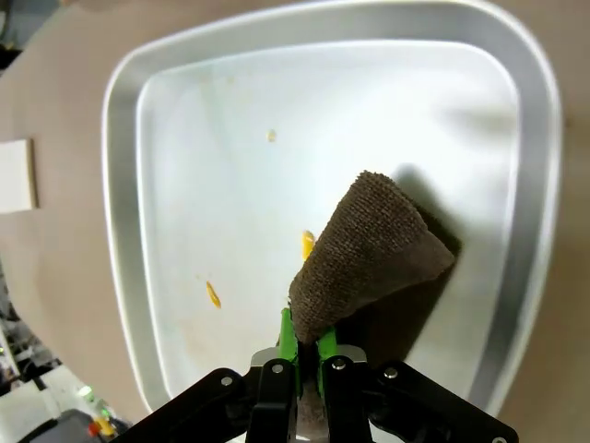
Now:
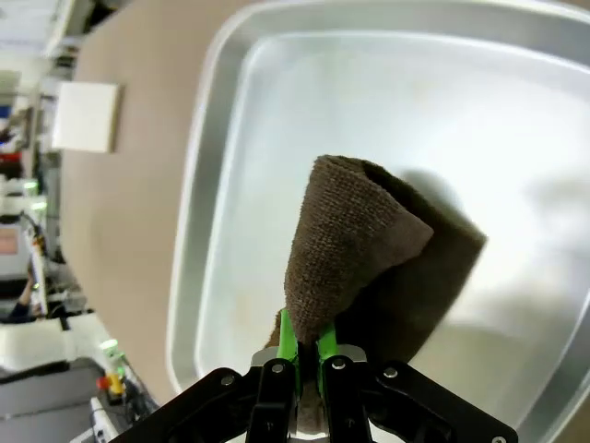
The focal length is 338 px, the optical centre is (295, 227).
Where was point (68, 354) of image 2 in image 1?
[53, 412]
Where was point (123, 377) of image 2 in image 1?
[110, 417]
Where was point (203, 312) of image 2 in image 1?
[159, 345]
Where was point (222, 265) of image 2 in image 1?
[163, 299]
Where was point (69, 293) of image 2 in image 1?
[33, 347]
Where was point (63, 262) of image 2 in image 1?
[18, 319]
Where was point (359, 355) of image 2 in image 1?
on the gripper
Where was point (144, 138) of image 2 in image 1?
[62, 190]
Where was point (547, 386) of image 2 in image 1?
[483, 347]
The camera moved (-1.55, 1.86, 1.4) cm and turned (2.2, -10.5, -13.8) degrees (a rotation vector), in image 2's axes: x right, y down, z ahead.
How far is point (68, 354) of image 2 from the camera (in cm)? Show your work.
Same point in image 1: (53, 412)
Lens distortion: too large to triangulate
Depth by eye ≈ 66.7 cm
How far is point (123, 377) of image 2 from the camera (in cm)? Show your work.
Same point in image 1: (110, 417)
Lens distortion: too large to triangulate
Depth by eye ≈ 78.2 cm
